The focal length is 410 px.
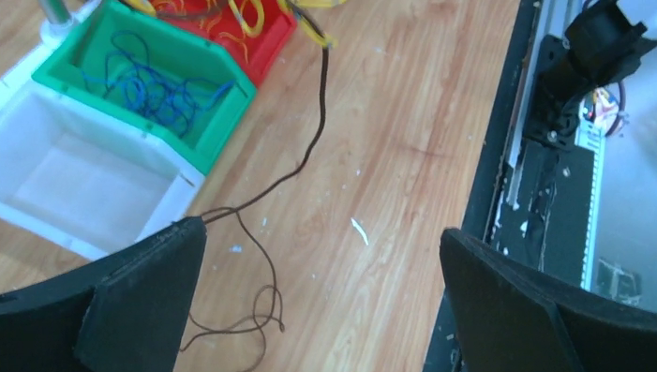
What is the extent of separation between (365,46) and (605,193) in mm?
377

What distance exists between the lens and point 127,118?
0.374 metres

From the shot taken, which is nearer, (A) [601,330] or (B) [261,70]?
(A) [601,330]

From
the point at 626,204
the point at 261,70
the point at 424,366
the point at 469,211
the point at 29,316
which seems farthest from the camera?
the point at 626,204

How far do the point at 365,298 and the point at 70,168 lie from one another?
1.127ft

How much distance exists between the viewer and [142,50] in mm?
458

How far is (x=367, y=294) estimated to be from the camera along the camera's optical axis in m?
0.433

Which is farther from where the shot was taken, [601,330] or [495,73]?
[495,73]

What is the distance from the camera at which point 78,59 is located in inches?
16.09

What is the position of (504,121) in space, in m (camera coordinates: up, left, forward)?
(0.090, -0.244, 0.560)

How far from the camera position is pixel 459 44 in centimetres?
59.3

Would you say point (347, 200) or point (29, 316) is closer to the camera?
point (29, 316)

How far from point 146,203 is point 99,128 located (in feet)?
0.291

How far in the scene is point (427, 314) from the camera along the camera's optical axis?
1.432 feet

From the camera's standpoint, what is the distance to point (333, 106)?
1.684 ft

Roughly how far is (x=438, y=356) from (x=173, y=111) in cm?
40.0

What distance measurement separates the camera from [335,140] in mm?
496

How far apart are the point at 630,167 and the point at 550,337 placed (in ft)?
2.016

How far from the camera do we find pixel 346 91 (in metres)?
0.525

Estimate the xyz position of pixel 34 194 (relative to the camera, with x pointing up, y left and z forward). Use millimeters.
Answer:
(-9, 302, 407)

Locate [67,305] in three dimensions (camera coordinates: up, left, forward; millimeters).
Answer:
(-21, 46, 70)

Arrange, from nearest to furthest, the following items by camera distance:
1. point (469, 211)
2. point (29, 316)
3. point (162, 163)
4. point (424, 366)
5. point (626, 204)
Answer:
point (29, 316) < point (162, 163) < point (424, 366) < point (469, 211) < point (626, 204)

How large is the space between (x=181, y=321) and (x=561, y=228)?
503 mm
